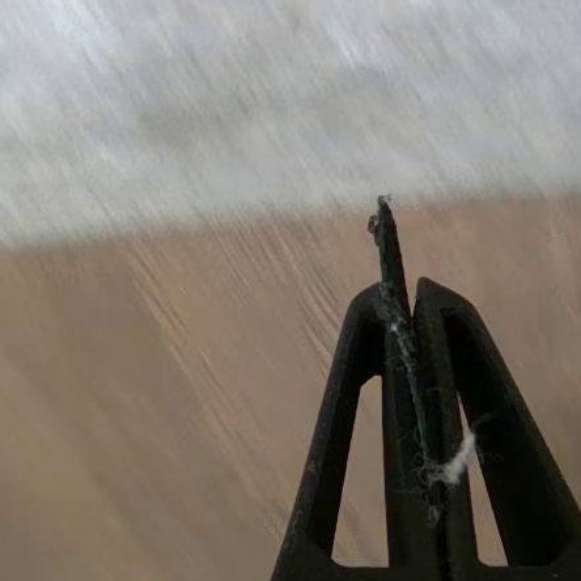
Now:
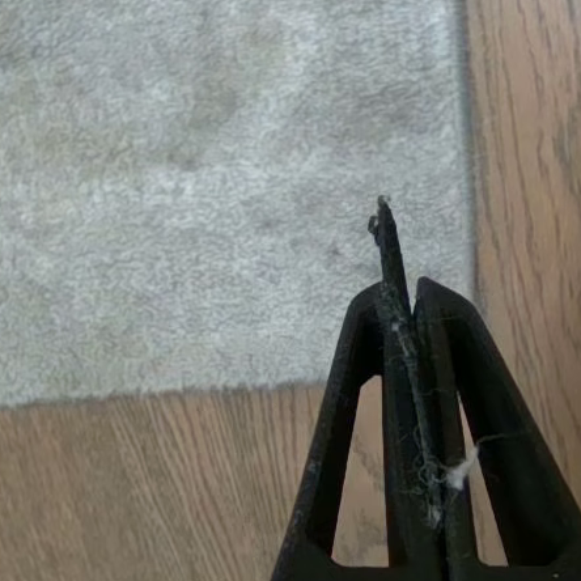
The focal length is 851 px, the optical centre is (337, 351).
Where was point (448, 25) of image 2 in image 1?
out of view
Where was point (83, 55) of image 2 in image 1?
out of view
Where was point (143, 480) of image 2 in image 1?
[562, 272]
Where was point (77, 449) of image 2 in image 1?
[493, 240]
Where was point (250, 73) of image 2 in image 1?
out of view
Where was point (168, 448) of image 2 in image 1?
out of view
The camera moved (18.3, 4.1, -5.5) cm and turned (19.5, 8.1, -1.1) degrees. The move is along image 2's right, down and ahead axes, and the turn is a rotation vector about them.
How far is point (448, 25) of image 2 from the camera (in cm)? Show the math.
Same point in image 1: out of view, so can't triangulate
Estimated depth ≈ 41.6 cm
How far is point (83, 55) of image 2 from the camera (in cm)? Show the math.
Same point in image 1: out of view, so can't triangulate
Estimated depth ≈ 42.7 cm
